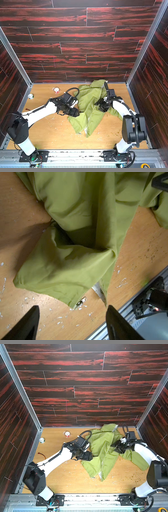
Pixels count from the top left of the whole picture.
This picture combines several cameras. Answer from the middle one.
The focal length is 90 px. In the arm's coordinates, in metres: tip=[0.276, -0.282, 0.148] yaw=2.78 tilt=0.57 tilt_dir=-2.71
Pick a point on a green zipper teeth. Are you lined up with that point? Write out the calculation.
Green zipper teeth: pixel (102, 290)
Spot straight below the gripper: (52, 286)
Offset right in the image: about 0.154 m
Offset up in the image: about -0.048 m
Image right, in the arm's axes = (cos(yaw), sin(yaw)) = (cos(2.78), sin(2.78)) = (-0.935, 0.354)
Image up, in the arm's axes = (-sin(yaw), cos(yaw)) = (-0.354, -0.935)
Move = offset right * image right + offset up * image up = 0.154 * (-0.935, 0.354) + (-0.048) * (-0.354, -0.935) = (-0.127, 0.099) m
New position = tip + move = (0.276, -0.282) + (-0.127, 0.099) = (0.149, -0.183) m
Length of the move = sqrt((-0.127)^2 + 0.099^2) = 0.161 m
Lined up (within 0.02 m)? 0.161 >= 0.02, so no
